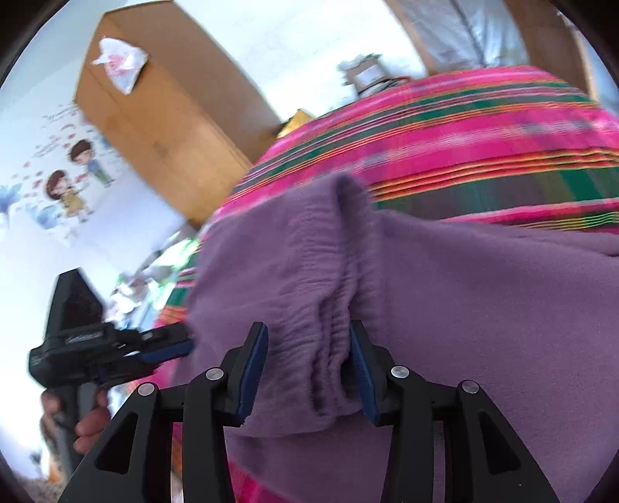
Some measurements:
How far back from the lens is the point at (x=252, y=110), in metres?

1.146 m

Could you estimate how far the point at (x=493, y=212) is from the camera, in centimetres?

12.8 cm

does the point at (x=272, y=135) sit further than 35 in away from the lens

yes

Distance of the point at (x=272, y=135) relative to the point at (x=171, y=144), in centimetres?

59.4 cm

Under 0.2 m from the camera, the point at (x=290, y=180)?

no

